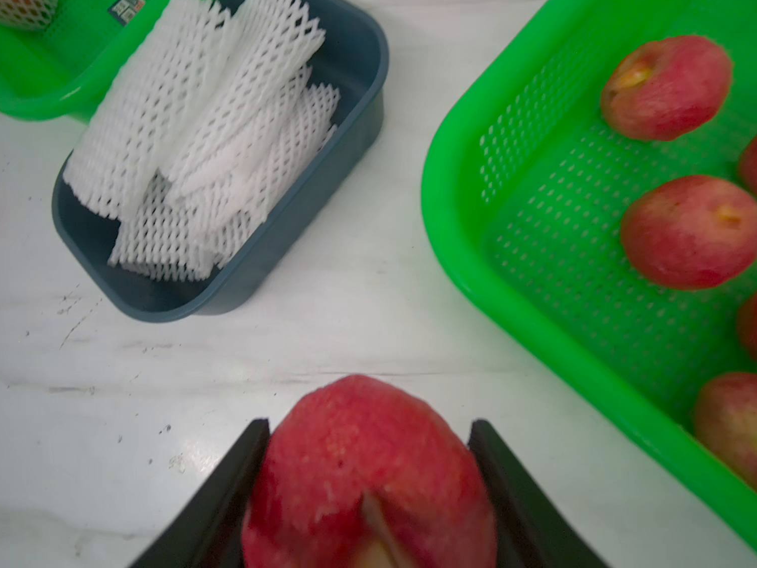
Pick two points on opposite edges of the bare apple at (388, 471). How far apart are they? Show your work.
True size ≈ 4.9 cm
Opposite edges: (260, 471), (479, 471)
Apparent size = 479 − 260 = 219 px
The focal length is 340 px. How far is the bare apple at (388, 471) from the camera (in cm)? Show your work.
Depth = focal length × true size / apparent size = 340 × 4.9 / 219 = 7.6 cm
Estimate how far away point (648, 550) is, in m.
0.187
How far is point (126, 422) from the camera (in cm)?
25.4
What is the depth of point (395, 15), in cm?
31.6
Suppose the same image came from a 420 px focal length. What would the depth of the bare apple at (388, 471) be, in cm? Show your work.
Depth = focal length × true size / apparent size = 420 × 4.9 / 219 = 9.4 cm
